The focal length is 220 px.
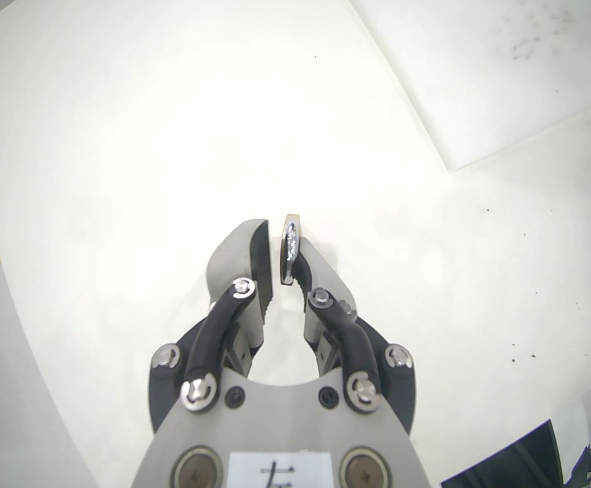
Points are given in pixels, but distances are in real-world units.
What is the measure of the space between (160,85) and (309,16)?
13.1 cm

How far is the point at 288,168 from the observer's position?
16.8 cm

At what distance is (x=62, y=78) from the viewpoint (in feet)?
0.534

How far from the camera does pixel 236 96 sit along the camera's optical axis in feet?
0.546

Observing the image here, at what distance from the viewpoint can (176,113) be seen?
16.5 cm

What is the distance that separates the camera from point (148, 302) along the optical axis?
0.544 ft

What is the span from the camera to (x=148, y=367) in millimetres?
166

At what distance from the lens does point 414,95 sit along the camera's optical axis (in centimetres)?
16.9

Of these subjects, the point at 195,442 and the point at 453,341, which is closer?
the point at 195,442

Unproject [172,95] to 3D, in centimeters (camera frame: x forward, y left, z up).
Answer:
(16.5, 9.7, 11.7)

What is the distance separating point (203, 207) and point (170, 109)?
82 millimetres

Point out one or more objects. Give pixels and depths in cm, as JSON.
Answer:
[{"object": "lock", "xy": [291, 247], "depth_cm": 11.4}]

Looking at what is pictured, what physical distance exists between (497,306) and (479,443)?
0.390ft

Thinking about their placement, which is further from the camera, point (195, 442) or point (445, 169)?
point (445, 169)

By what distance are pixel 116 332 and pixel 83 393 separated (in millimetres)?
65

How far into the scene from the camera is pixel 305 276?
105 millimetres

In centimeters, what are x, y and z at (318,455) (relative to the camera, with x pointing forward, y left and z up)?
(4.8, -0.5, -4.8)

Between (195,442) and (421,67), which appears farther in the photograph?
(421,67)
